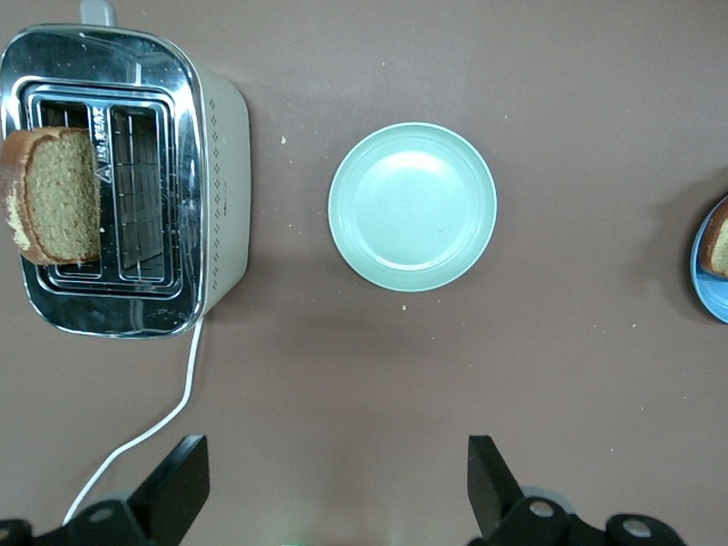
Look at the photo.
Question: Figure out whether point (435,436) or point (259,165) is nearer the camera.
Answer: point (259,165)

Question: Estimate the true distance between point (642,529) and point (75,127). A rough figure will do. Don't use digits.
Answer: sixteen inches

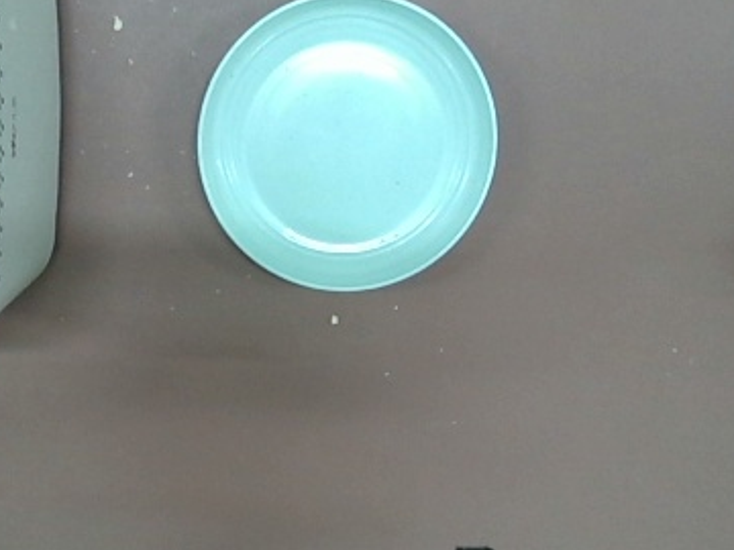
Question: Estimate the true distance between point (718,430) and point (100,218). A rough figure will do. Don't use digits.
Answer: nineteen inches

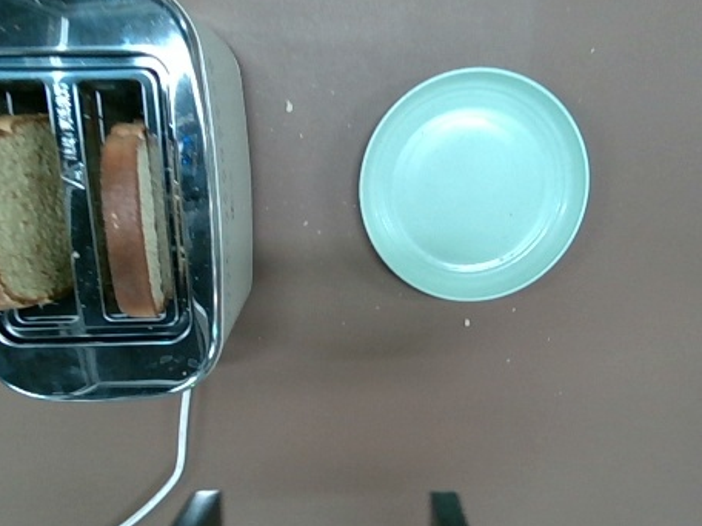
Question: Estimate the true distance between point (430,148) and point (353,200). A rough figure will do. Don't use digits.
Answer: three inches

